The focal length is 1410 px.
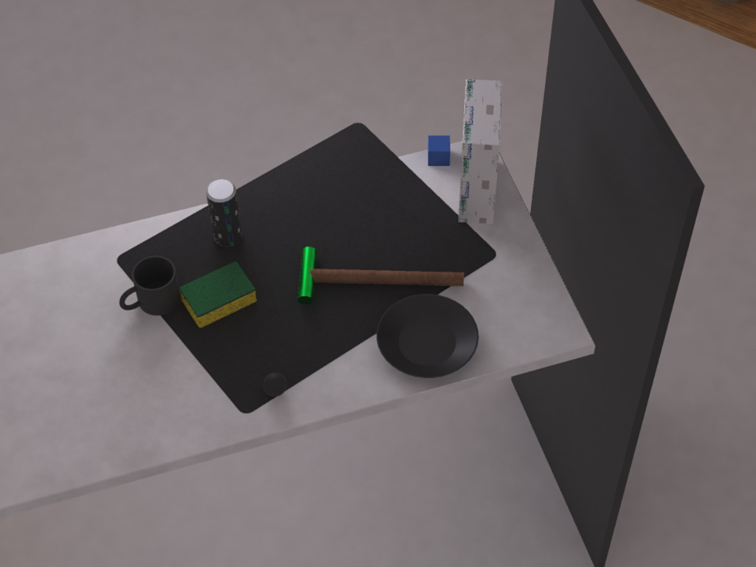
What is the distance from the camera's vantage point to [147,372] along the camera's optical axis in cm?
242.9

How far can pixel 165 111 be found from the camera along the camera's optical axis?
13.455 feet

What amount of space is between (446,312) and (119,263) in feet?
1.977

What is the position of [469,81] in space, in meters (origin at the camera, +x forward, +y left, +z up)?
(2.536, -0.165, 0.362)

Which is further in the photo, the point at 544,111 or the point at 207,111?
the point at 207,111

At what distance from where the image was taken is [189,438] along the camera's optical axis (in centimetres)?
234.8

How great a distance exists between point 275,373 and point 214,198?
0.338 meters

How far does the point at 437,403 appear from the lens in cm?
349.4

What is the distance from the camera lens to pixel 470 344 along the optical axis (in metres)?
2.433

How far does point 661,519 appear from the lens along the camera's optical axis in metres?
3.296

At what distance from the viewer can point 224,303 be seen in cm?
246.8

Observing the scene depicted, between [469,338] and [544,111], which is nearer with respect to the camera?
[469,338]

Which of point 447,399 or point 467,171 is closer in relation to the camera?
point 467,171

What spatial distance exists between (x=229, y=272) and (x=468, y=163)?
464mm

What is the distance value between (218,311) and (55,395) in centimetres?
31.2

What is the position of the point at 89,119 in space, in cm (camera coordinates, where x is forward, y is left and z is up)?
(408.7, 83.3, 47.4)

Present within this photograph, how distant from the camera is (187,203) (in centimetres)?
389.2
